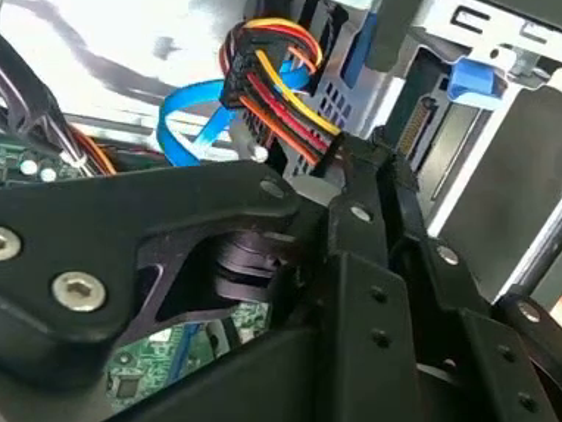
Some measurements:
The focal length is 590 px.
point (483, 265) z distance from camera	25.8 cm
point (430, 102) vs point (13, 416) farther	point (430, 102)
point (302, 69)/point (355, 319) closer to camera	point (355, 319)
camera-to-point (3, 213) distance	7.7 cm
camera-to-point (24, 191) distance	8.2 cm
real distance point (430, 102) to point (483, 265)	10.1 cm
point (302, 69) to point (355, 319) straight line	15.9 cm
